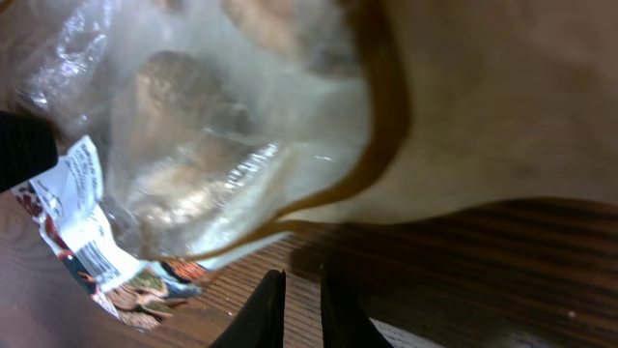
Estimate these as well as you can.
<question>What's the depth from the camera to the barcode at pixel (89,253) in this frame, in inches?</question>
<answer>about 4.4 inches</answer>
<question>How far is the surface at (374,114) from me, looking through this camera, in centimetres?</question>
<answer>about 7.0 centimetres</answer>
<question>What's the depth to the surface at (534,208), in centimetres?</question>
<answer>about 6.5 centimetres</answer>
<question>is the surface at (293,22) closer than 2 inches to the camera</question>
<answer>no</answer>
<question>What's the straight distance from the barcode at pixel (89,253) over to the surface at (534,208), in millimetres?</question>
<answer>about 137 millimetres</answer>
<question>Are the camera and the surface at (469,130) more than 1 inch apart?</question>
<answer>yes</answer>
